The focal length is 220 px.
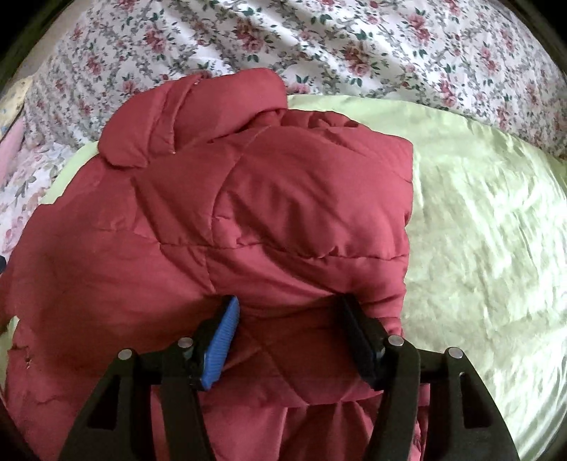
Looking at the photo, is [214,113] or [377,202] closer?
[377,202]

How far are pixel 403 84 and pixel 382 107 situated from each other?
5.6 centimetres

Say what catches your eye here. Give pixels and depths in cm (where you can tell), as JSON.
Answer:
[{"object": "jacket", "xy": [247, 198], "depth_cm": 10.3}, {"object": "green sheet", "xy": [478, 220]}, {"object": "floral quilt", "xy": [319, 42]}]

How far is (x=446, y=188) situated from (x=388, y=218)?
0.12 meters

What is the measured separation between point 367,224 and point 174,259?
10.5 cm

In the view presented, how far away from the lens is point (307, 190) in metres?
0.10

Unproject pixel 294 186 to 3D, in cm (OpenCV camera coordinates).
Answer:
(0.3, -2.6, 9.8)

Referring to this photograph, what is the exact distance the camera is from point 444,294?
0.12 m

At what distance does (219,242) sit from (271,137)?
0.06 metres

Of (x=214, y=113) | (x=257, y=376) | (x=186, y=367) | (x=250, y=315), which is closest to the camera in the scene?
(x=186, y=367)

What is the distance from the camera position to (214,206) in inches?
4.16

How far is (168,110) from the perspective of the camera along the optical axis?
0.18m

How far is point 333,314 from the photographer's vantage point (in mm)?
102

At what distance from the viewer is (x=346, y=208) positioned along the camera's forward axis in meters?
0.09

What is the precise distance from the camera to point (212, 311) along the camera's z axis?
0.11 metres

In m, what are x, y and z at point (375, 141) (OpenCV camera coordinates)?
(0.052, -0.060, 0.112)

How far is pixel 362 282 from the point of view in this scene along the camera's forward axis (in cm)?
9.7

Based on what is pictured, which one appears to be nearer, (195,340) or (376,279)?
(195,340)
